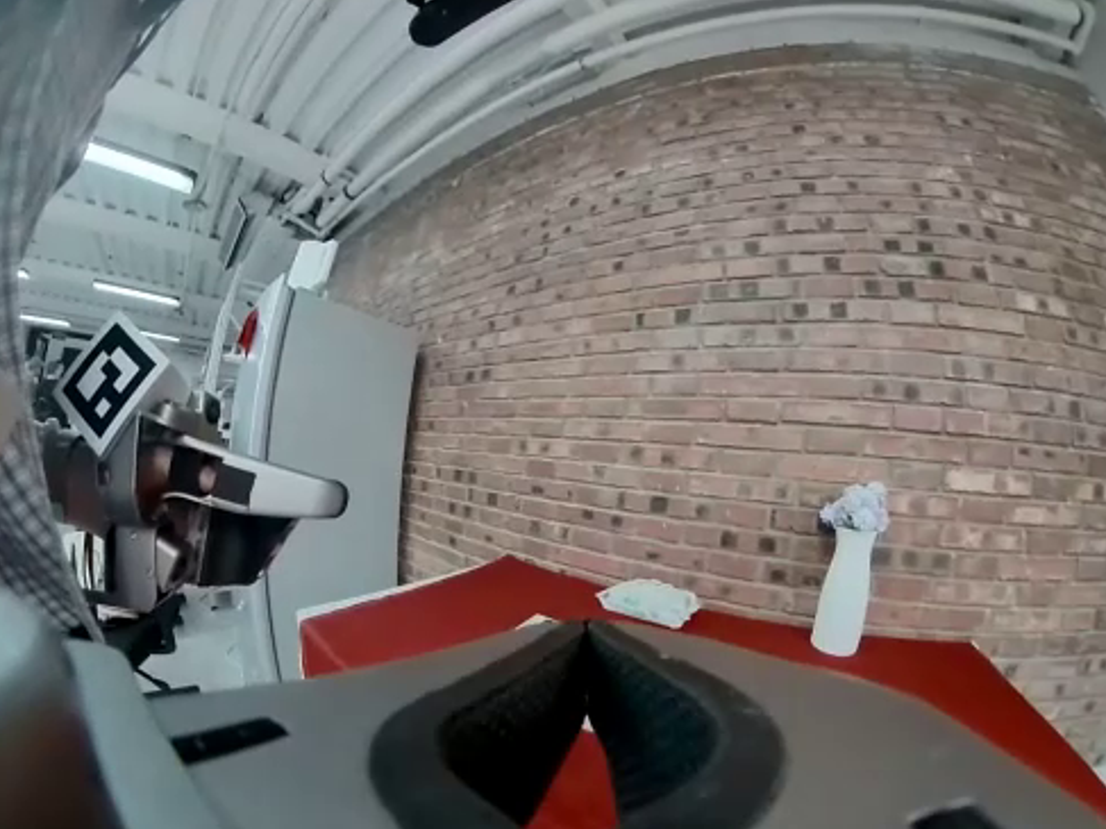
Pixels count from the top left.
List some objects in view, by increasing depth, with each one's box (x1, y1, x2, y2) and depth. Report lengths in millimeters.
light purple flower: [818, 482, 888, 534], 508 mm
white vase: [811, 529, 879, 656], 515 mm

